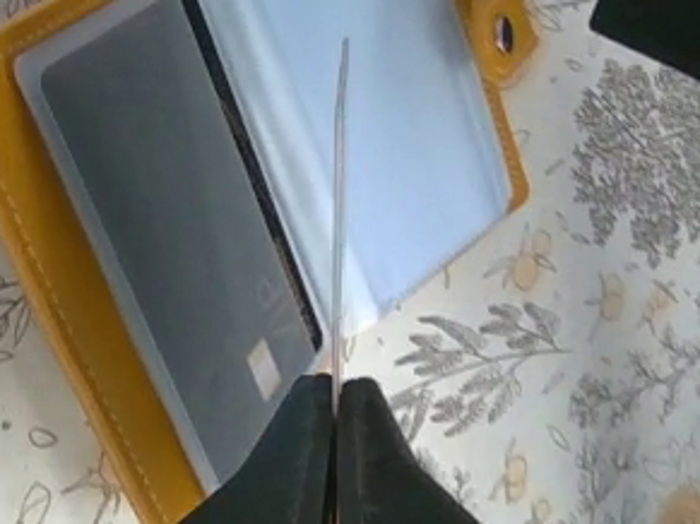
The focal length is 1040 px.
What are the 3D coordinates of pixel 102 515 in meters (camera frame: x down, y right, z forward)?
(0.053, -0.052, 0.217)

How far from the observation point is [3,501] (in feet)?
0.662

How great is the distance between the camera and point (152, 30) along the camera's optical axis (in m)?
0.190

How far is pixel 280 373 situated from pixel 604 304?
153 mm

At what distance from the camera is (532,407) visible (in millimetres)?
314

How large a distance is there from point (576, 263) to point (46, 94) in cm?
20.0

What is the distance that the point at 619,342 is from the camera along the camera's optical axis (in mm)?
341

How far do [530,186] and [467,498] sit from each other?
92 mm

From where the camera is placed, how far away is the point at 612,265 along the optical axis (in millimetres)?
335

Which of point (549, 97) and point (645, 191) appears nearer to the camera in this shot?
point (549, 97)

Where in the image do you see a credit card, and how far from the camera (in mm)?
(337,212), 234 mm

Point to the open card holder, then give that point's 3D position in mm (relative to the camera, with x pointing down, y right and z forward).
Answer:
(220,200), at (-12, -25, 203)

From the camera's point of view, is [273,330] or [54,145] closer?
[54,145]

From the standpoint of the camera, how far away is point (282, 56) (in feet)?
0.731

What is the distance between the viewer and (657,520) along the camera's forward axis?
368 mm

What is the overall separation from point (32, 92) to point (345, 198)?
0.304 feet

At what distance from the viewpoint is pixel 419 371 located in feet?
0.913

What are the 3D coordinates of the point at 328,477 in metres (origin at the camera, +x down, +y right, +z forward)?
(0.022, -0.002, 0.106)

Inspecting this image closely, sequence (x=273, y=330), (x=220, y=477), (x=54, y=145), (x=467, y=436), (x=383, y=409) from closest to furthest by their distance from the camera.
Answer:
(x=383, y=409)
(x=54, y=145)
(x=220, y=477)
(x=273, y=330)
(x=467, y=436)
